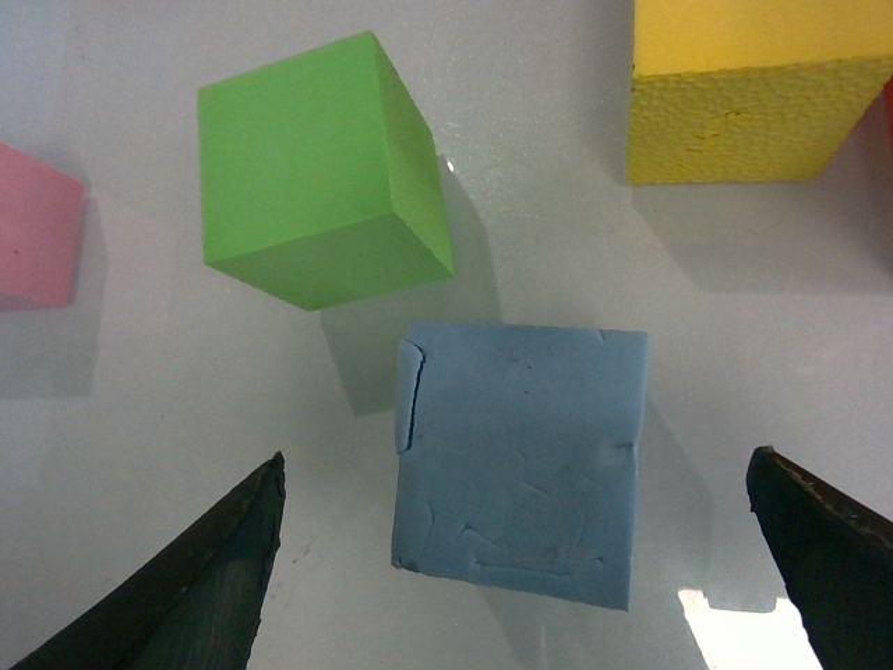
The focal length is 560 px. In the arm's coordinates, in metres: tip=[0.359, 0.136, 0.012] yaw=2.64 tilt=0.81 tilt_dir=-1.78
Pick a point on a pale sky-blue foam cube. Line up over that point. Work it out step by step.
Pale sky-blue foam cube: at (519, 462)
Spot straight below the gripper: (515, 469)
Offset right in the picture ≈ 0.002 m
Offset up in the picture ≈ 0.001 m
Picture right, in the arm's axes = (cos(yaw), sin(yaw)) = (cos(2.64), sin(2.64)) = (-0.877, 0.481)
Picture up, in the arm's axes = (-sin(yaw), cos(yaw)) = (-0.481, -0.877)
Move = offset right · picture right + offset up · picture up = 0.002 · (-0.877, 0.481) + 0.001 · (-0.481, -0.877) = (-0.002, 0.000) m
Goal = tip + move = (0.359, 0.136) + (-0.002, 0.000) = (0.357, 0.136) m
Length of the move = √((-0.002)² + 0.000²) = 0.002 m
Lined up already (within 0.02 m)? 0.002 < 0.02, so yes
